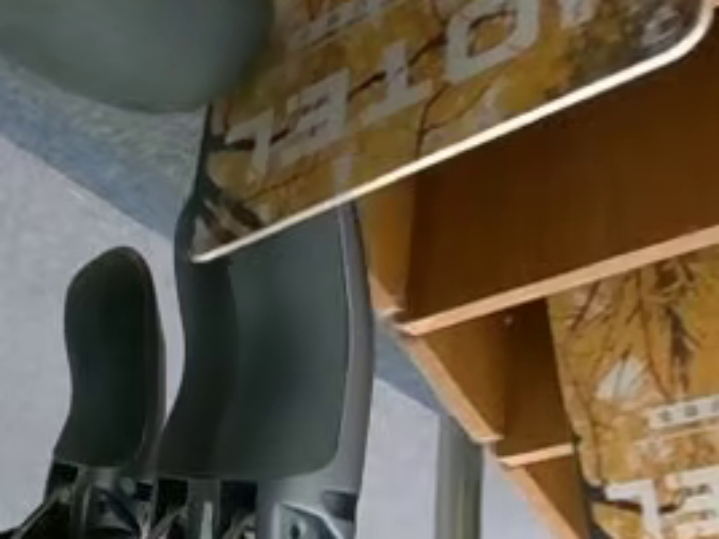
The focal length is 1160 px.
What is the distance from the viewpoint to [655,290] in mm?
144

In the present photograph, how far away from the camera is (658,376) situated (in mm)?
142

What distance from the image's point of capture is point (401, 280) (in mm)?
147

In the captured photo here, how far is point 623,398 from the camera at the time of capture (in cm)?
14.4

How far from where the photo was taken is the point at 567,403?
0.487ft
